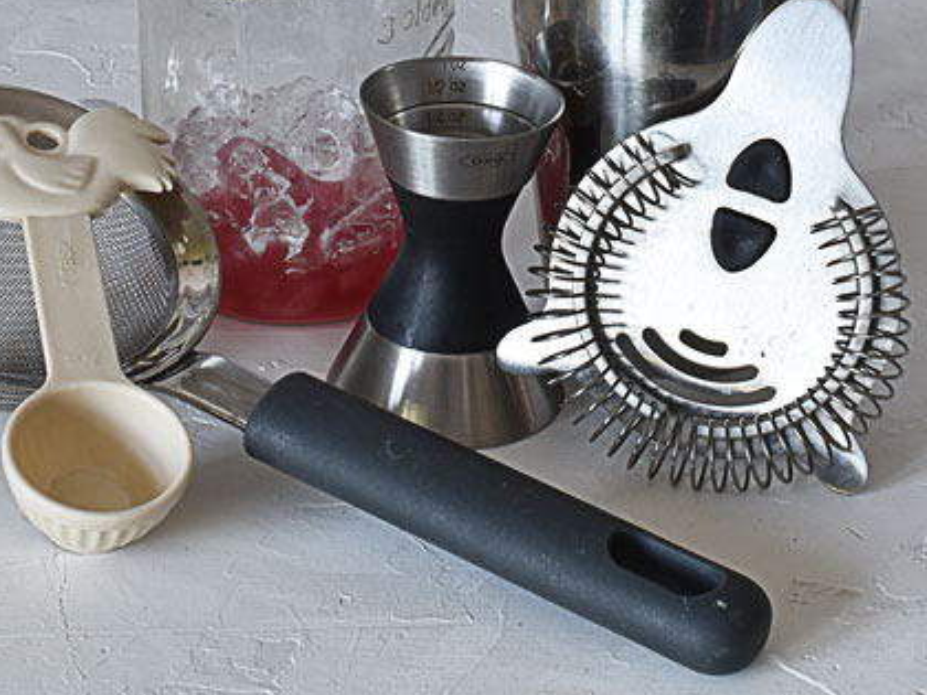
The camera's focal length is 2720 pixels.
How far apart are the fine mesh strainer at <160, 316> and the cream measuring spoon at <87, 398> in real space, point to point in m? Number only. 0.047
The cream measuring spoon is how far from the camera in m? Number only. 0.622
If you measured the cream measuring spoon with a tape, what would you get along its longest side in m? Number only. 0.098
